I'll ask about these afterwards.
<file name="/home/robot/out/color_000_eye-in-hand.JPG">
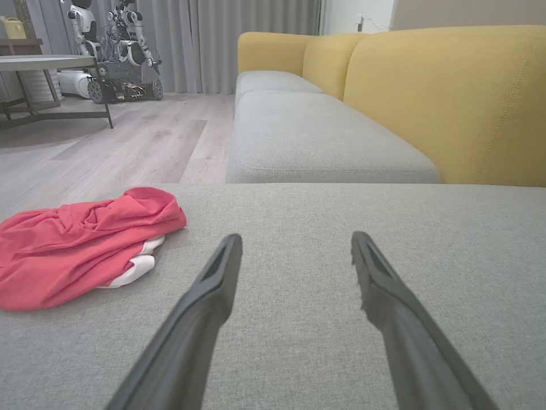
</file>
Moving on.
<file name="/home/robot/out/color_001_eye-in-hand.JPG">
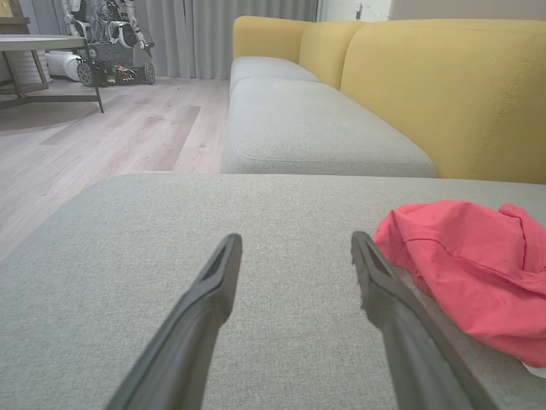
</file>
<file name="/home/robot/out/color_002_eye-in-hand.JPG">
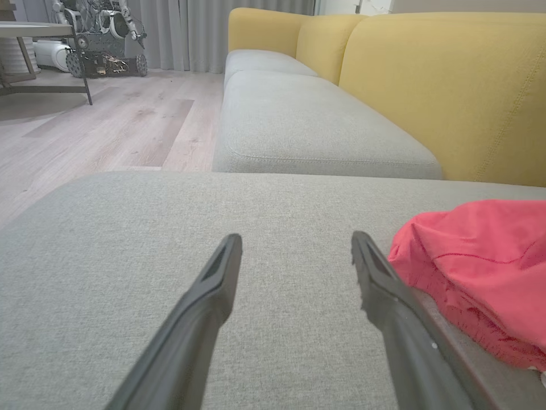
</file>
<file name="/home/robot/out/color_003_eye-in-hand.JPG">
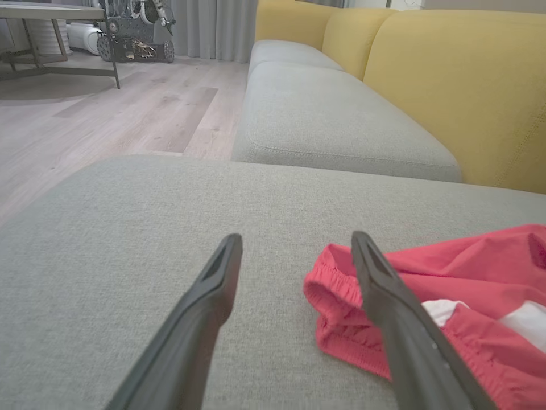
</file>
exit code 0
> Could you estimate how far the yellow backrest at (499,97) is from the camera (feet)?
It's about 2.0 feet away.
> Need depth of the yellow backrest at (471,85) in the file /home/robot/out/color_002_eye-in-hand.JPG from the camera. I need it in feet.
It's roughly 2.1 feet from the lens.
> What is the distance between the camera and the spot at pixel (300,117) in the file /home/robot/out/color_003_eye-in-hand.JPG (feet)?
2.3 feet, roughly.
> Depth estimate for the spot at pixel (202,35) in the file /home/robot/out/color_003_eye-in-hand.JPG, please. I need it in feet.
It's about 10.8 feet away.
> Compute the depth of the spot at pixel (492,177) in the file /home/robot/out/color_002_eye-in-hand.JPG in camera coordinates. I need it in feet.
I'd estimate 2.1 feet.
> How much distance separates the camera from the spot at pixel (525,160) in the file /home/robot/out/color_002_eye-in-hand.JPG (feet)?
The spot at pixel (525,160) in the file /home/robot/out/color_002_eye-in-hand.JPG sits about 2.0 feet away.
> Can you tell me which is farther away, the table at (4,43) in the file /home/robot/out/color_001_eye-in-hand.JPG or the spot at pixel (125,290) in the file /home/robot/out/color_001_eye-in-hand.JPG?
The table at (4,43) in the file /home/robot/out/color_001_eye-in-hand.JPG sits farther back.
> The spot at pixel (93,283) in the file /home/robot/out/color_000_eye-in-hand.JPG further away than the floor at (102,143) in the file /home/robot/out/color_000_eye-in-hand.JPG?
No
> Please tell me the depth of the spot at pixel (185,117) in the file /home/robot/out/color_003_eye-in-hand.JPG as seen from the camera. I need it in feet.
Its depth is about 5.5 feet.
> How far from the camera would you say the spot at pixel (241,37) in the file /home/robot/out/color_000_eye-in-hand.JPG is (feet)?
About 8.8 feet.
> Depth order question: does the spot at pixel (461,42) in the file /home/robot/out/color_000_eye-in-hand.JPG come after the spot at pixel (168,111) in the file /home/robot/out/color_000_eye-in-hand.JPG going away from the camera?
No
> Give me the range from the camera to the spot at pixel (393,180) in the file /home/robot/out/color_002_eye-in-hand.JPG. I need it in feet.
Approximately 1.5 feet.
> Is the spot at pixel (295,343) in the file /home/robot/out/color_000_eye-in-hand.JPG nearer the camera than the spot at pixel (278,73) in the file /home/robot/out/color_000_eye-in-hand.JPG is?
Yes
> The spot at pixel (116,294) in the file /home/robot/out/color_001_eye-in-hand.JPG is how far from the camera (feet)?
0.9 feet or so.
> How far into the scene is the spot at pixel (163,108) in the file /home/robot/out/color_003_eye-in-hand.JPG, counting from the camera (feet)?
The depth is 5.8 feet.
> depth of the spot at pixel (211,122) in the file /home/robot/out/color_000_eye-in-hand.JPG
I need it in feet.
Around 7.8 feet.
